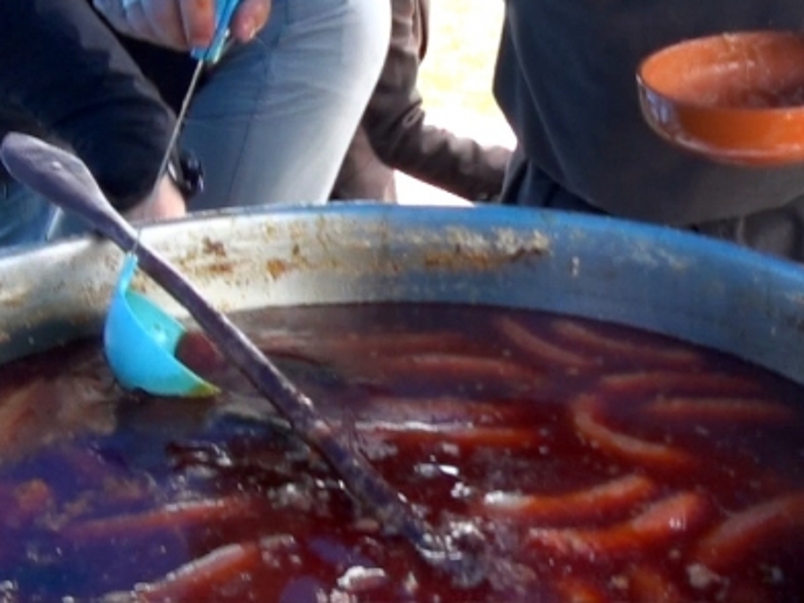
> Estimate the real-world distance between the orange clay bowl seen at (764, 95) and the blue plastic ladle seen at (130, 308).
1.3 ft
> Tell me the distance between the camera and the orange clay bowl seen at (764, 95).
4.6 ft
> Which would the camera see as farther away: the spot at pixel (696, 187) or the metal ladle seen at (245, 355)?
the spot at pixel (696, 187)
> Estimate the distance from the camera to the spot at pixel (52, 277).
4.5 ft
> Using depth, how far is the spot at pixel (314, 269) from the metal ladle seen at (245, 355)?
0.5 ft
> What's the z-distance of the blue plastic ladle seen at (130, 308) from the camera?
4.4 ft
